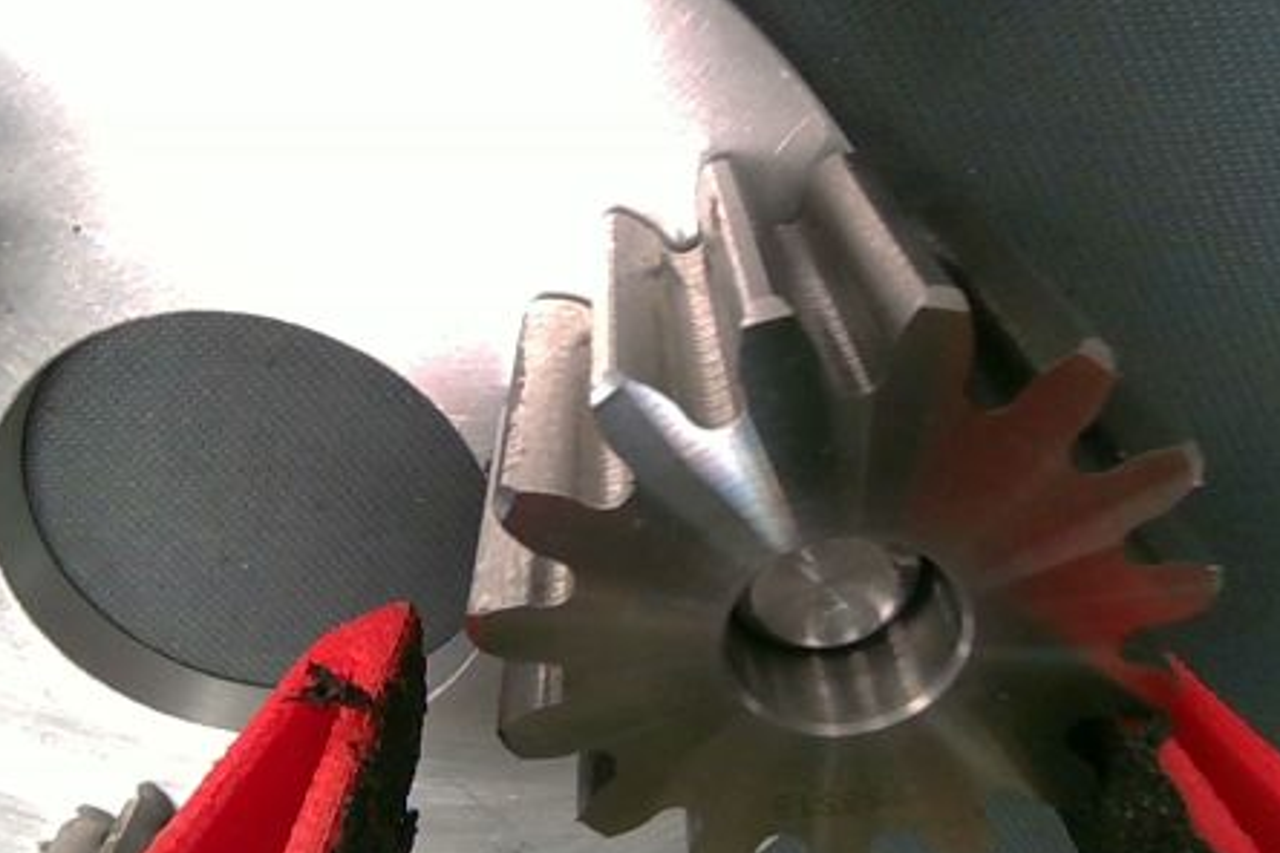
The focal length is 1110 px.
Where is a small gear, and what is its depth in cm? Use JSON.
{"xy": [811, 595], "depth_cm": 7.9}
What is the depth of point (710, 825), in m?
0.081
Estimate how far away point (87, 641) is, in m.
0.113
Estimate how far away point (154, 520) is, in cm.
11.1
